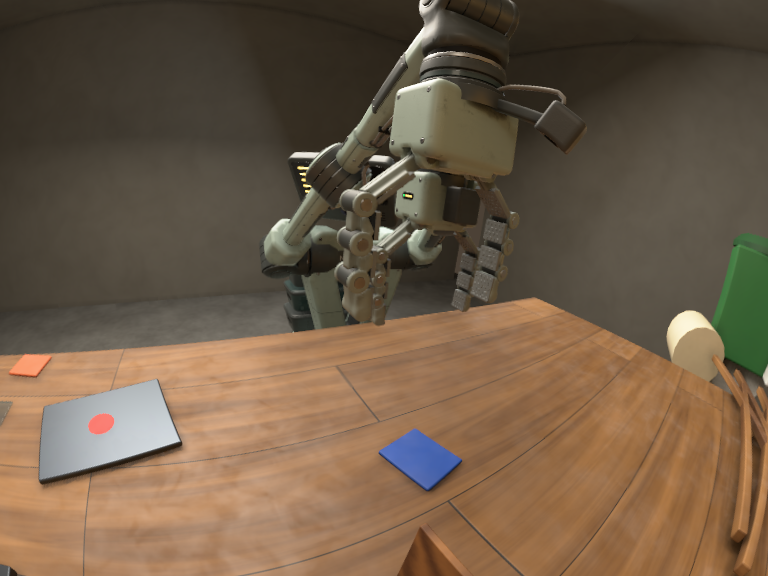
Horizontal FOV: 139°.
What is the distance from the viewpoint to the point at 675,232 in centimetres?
159.7

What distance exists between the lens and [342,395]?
39.0cm

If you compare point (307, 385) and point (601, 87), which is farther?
point (601, 87)

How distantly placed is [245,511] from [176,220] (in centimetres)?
285.1

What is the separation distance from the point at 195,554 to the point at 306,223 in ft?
1.763

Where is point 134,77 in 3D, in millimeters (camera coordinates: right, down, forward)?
(-2132, -1798, 1663)

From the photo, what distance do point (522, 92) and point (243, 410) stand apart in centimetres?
350.8

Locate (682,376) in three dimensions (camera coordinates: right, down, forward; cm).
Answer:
(68.0, 20.2, 47.0)

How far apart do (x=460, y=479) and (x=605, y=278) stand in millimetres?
2594

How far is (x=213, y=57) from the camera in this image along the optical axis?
1969 mm

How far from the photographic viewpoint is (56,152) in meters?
1.477

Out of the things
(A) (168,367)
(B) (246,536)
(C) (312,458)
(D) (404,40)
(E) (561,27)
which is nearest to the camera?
(B) (246,536)

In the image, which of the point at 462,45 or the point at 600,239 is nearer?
the point at 462,45

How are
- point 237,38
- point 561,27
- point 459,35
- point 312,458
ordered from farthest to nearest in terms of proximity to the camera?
point 237,38 > point 561,27 > point 312,458 > point 459,35

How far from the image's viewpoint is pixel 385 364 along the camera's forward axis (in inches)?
18.70

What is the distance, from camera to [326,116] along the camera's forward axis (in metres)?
2.714

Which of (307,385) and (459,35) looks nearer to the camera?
(459,35)

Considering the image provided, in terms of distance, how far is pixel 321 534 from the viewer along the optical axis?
0.200 metres

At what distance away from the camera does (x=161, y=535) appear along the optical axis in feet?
0.505

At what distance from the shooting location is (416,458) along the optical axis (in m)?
0.293

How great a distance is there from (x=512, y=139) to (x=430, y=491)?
1.025ft

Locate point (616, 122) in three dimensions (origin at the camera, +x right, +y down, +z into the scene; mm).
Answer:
(1917, -1365, 1855)

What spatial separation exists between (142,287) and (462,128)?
3.141m
